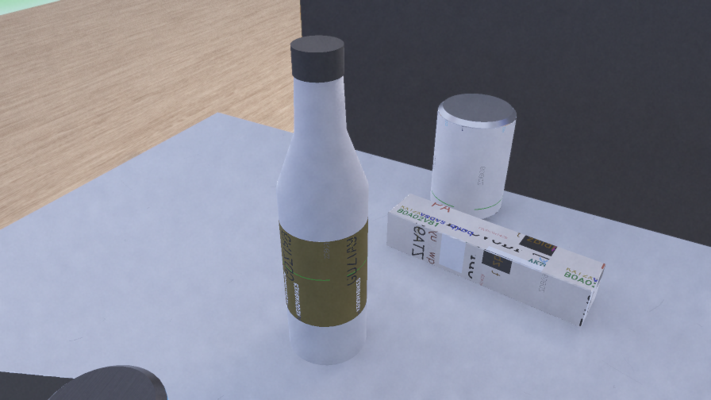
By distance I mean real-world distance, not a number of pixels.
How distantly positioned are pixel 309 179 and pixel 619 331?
0.284m

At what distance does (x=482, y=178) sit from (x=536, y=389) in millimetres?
208

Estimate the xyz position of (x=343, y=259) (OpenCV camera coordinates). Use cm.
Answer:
(-0.7, 3.8, 36.3)

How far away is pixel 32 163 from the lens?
2447 mm

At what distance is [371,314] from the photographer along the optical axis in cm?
45.7

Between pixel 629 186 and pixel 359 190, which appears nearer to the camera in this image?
pixel 359 190

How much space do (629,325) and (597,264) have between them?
54mm

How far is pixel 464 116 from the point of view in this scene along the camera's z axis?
1.695 ft

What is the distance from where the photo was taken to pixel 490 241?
1.558 ft

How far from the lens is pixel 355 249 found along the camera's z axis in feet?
1.198

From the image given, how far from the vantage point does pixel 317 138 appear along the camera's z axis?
32.7 cm

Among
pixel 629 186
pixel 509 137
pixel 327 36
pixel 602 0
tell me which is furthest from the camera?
pixel 629 186

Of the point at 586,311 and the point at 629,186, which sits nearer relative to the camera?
the point at 586,311

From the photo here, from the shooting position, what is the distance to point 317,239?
0.350m

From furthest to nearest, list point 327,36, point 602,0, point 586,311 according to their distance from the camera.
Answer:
point 602,0, point 586,311, point 327,36

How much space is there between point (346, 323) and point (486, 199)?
0.223 m

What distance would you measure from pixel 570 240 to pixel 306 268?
29.7 cm

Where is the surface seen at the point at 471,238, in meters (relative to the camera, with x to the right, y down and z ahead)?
(0.099, 0.033, 0.478)

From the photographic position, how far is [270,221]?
566mm

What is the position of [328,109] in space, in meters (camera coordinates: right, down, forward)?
(-0.015, -0.051, 0.319)

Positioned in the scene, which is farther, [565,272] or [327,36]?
[565,272]

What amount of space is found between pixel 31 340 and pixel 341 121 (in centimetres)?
30.7

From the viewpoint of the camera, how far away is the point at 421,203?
20.60 inches
